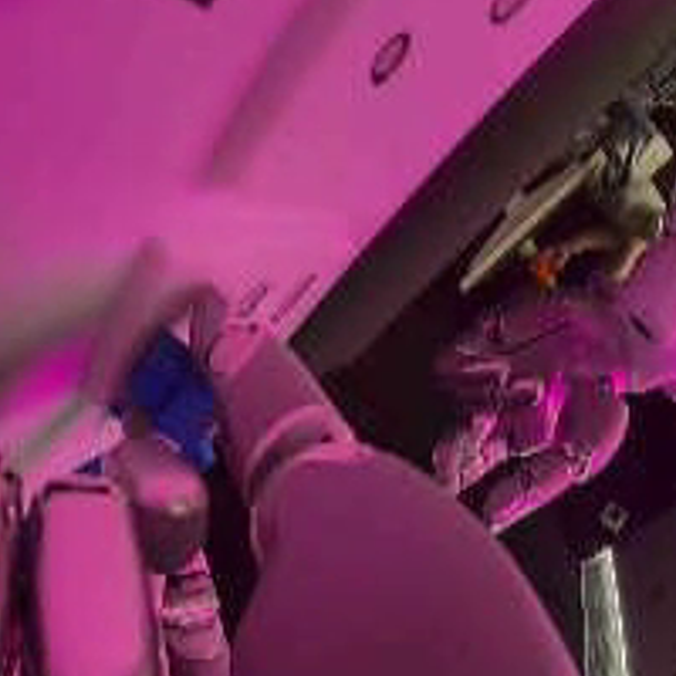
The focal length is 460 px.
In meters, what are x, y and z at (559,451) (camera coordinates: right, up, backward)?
(0.133, -0.047, -0.255)

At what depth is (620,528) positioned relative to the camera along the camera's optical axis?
2.534 m

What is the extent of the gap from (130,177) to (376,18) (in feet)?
0.185

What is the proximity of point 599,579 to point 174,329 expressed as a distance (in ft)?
10.088

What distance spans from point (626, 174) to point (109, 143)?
5.178 ft

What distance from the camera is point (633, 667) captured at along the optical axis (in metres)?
1.737

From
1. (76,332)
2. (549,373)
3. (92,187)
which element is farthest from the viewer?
(549,373)

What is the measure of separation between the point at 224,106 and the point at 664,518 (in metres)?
3.168

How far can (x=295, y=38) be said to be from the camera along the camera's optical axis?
0.290 ft

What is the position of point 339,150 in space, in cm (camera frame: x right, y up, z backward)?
(0.1, 4.3, -13.0)

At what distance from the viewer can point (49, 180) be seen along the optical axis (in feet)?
0.214

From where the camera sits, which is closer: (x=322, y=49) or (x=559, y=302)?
(x=322, y=49)

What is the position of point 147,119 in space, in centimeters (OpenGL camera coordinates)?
(-3.2, 3.3, -7.5)

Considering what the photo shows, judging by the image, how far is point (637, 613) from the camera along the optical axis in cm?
199.7

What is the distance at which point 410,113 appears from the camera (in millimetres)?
145

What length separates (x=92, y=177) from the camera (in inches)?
2.89

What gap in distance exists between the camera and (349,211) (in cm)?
17.6

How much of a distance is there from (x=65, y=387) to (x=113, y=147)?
66 millimetres

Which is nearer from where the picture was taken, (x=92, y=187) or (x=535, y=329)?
(x=92, y=187)

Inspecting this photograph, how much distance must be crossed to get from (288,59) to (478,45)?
0.080 metres

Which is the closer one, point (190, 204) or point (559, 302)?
point (190, 204)

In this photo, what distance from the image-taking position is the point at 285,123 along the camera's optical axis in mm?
99

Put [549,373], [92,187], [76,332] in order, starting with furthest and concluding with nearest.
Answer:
[549,373] > [76,332] > [92,187]
